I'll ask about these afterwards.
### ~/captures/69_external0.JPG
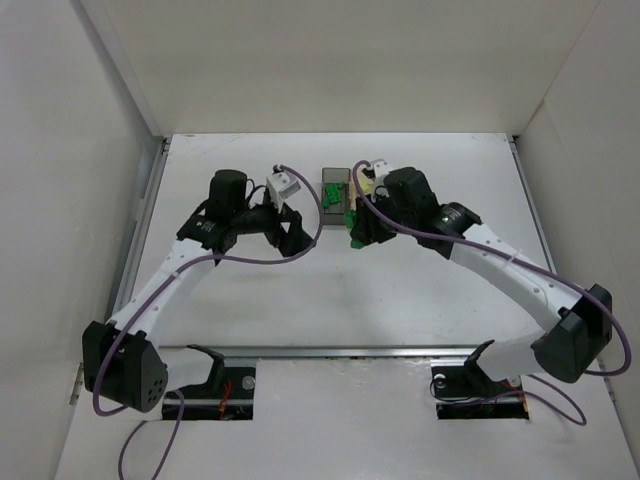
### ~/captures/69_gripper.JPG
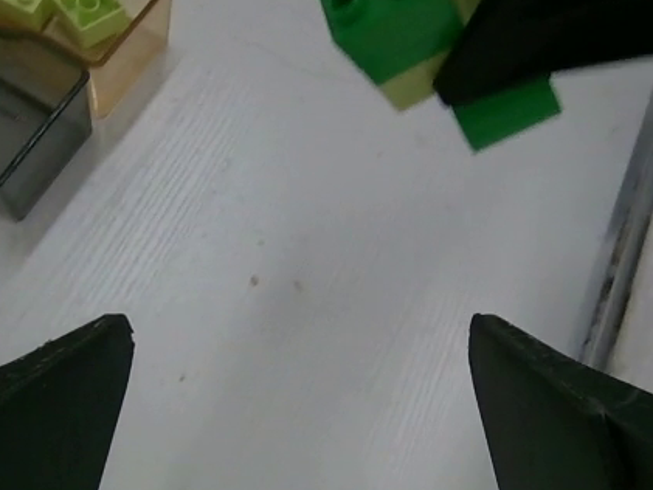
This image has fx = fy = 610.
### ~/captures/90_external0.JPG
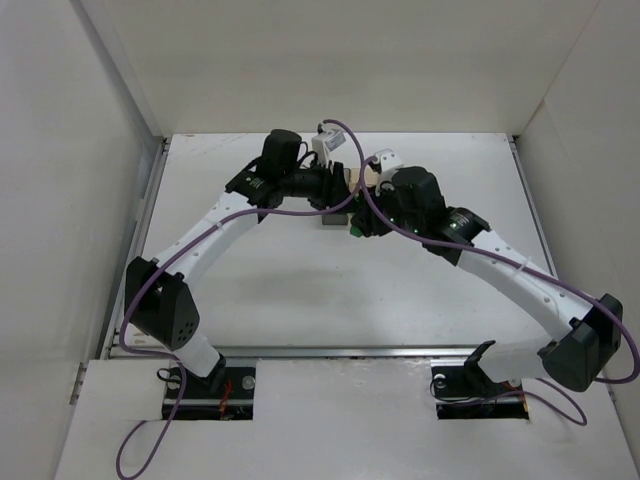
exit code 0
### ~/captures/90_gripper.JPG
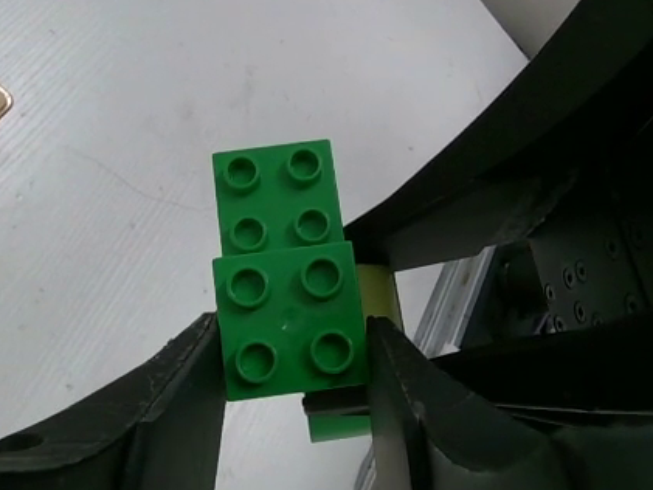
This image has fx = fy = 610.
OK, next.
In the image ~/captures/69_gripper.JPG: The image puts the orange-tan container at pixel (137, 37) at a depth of 34 cm.
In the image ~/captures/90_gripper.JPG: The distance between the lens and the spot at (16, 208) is 35 cm.
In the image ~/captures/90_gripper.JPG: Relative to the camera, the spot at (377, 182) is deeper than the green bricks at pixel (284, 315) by 39 cm.
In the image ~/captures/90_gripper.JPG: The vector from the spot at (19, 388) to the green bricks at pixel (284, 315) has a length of 26 cm.
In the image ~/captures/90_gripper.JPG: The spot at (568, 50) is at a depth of 12 cm.
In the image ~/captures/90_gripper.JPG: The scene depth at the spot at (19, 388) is 33 cm.
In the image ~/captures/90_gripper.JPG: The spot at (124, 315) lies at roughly 37 cm from the camera.
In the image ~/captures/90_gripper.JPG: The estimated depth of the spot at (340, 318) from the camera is 13 cm.
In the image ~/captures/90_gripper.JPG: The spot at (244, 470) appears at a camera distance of 40 cm.
